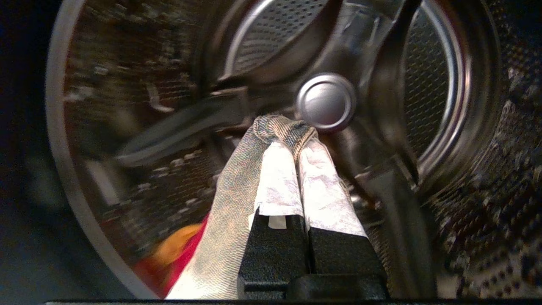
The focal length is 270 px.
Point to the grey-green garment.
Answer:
(271, 127)

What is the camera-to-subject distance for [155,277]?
1.103ft

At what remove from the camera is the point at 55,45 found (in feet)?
0.750

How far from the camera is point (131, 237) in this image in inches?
13.10

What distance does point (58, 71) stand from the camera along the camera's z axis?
24.0 cm

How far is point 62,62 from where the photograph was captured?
0.786 ft

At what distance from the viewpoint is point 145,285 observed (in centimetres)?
31.9

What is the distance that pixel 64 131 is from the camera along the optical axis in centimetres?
26.4

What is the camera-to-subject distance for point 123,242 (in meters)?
0.323

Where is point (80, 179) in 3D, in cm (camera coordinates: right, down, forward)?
(-20.5, 2.7, 28.6)
